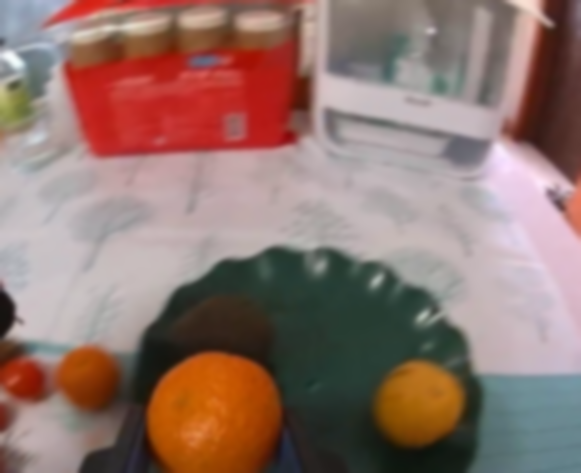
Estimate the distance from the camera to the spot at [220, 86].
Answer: About 471 millimetres.
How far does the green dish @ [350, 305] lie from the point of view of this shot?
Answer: About 320 millimetres.
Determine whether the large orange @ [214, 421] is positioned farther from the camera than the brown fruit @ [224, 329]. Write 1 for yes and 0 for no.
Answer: 0
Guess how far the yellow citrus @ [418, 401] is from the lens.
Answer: About 212 millimetres.
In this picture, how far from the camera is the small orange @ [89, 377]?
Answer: About 224 millimetres.
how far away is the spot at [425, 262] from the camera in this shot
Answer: About 386 millimetres.
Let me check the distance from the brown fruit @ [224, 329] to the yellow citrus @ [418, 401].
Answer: About 124 millimetres.
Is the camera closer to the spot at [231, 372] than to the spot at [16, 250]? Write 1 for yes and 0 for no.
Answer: 1
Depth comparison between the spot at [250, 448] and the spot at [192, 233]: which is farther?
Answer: The spot at [192, 233].
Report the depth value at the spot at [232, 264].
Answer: About 326 millimetres.
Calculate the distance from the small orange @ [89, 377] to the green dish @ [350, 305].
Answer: About 203 millimetres.
